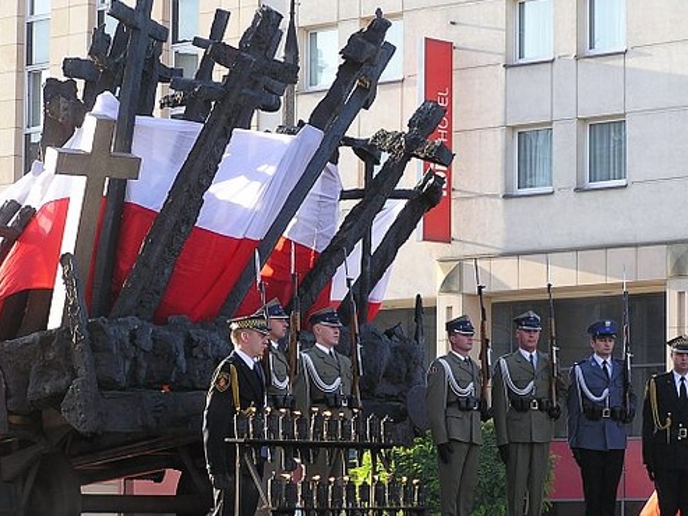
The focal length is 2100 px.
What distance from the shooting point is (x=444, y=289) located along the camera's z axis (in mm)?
32738

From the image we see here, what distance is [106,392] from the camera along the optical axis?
1405 centimetres

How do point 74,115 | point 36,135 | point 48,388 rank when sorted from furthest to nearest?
point 36,135
point 74,115
point 48,388

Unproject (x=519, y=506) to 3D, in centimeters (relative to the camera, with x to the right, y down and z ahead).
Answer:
(132, 187, 1579)

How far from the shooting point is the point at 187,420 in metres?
14.5

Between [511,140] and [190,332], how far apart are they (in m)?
18.3

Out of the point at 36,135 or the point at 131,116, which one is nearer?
the point at 131,116

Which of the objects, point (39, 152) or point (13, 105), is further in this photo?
point (13, 105)

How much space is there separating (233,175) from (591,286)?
15.9 meters

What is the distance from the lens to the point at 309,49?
3494 centimetres

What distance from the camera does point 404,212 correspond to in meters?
17.1

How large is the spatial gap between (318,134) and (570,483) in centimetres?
1596

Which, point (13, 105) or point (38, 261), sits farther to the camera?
point (13, 105)

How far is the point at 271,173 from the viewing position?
15904 mm

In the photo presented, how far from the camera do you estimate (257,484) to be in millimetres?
12450

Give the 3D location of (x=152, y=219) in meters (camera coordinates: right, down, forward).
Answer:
(-1.39, -0.28, 15.24)

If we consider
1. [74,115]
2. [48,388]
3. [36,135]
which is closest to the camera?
[48,388]

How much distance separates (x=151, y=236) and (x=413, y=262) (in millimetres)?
18668

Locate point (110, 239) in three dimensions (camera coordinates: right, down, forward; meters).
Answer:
(-1.67, -0.14, 15.08)

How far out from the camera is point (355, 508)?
12344 millimetres

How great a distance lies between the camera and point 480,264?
32.4 meters

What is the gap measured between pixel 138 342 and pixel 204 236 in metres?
1.56

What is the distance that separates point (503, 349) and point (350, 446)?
65.9 ft
